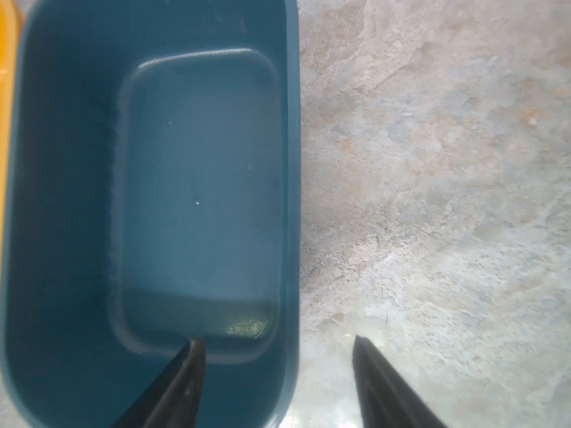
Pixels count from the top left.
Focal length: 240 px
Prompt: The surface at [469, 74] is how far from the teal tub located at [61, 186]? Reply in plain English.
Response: Close to 28 cm.

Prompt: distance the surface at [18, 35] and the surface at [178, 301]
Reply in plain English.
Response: Somewhere around 18 cm.

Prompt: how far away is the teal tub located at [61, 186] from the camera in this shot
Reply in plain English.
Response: Its depth is about 15 cm.

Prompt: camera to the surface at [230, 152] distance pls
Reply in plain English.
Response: About 18 cm from the camera.

